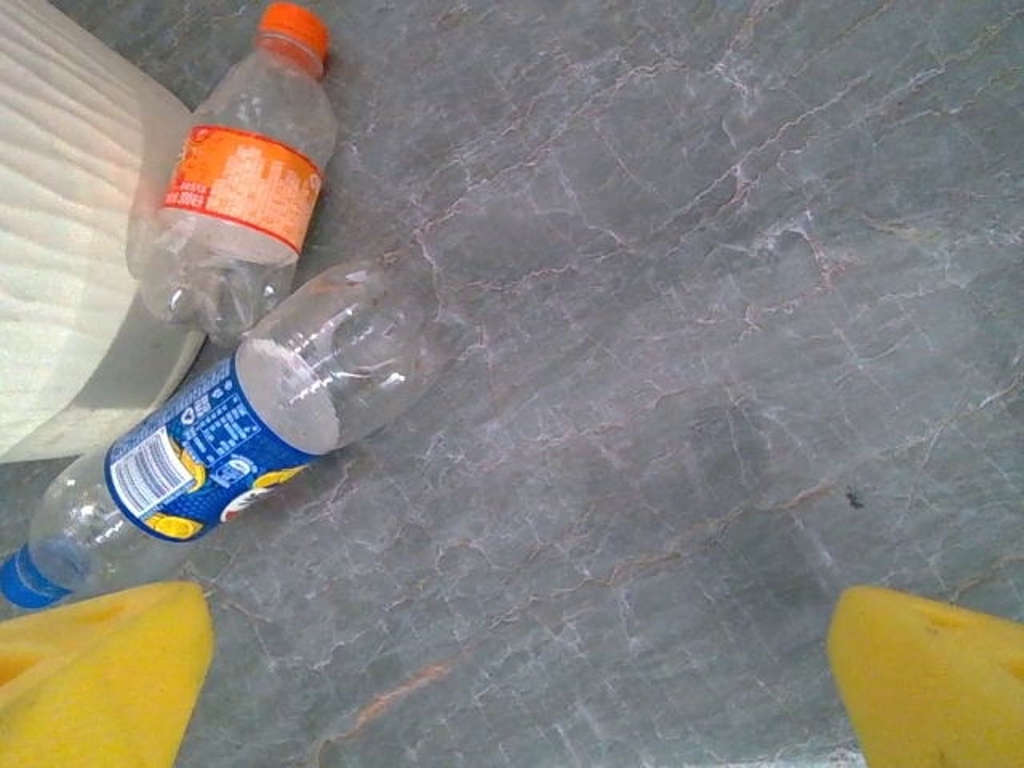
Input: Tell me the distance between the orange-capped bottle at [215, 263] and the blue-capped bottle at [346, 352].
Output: 7.2 cm.
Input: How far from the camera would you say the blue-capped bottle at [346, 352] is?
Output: 24.2 cm.
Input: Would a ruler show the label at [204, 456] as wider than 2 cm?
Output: Yes.
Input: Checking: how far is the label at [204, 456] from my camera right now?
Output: 24.3 cm.
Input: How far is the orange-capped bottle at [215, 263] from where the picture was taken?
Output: 25.8 cm.
